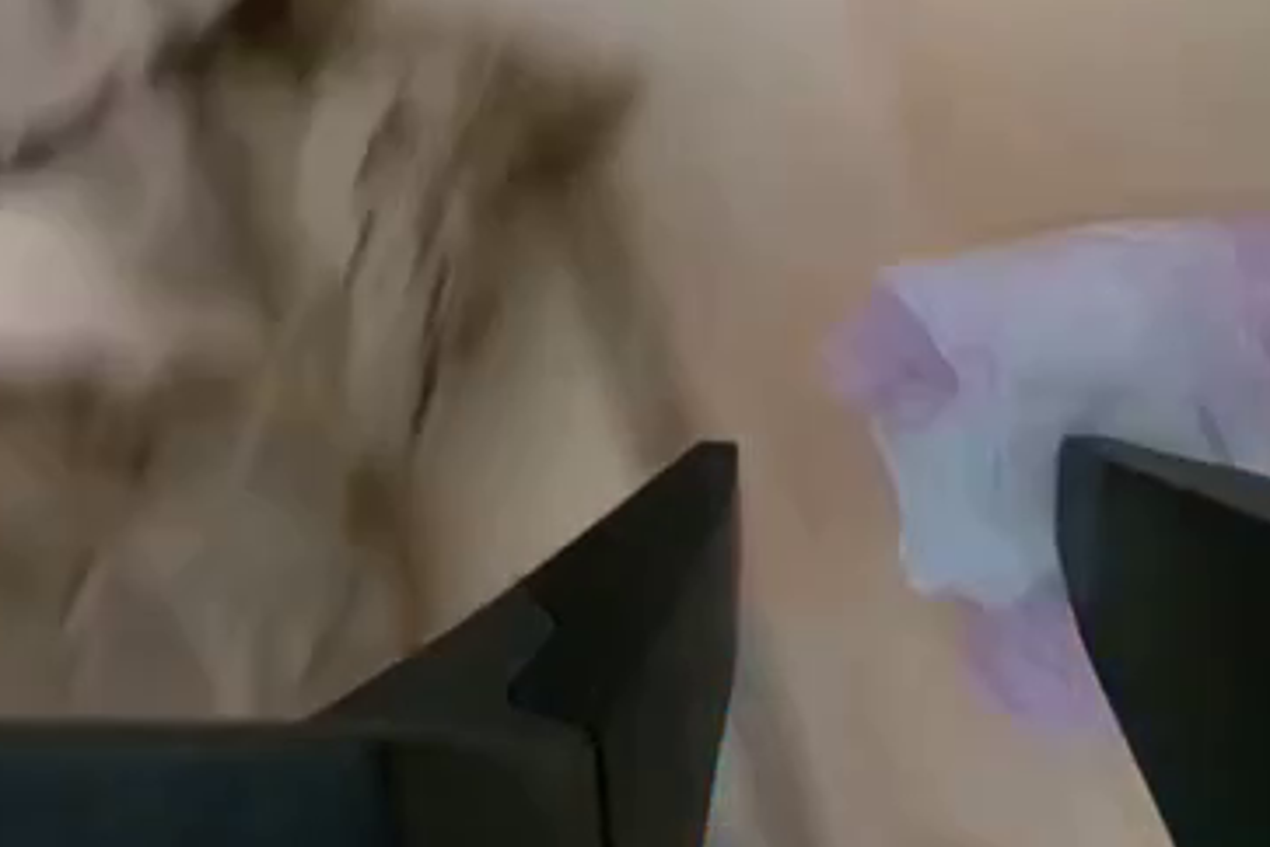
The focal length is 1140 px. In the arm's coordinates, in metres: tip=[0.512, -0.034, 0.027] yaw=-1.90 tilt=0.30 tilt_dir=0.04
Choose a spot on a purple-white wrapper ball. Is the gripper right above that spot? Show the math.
Purple-white wrapper ball: at (1138, 407)
Where the gripper would land: (905, 437)
Gap right in the image ≈ 0.025 m
Gap up in the image ≈ 0.005 m
Image right, in the arm's axes = (cos(yaw), sin(yaw)) = (cos(-1.90), sin(-1.90)) = (-0.323, -0.946)
Image up, in the arm's axes = (-sin(yaw), cos(yaw)) = (0.946, -0.323)
Move = gap right × image right + gap up × image up = 0.025 × (-0.323, -0.946) + 0.005 × (0.946, -0.323) = (-0.003, -0.025) m
Target = tip + move = (0.512, -0.034) + (-0.003, -0.025) = (0.509, -0.059) m
Distance to move = √((-0.003)² + (-0.025)²) = 0.025 m
Lined up (within 0.02 m)? 0.025 ≥ 0.02, so no
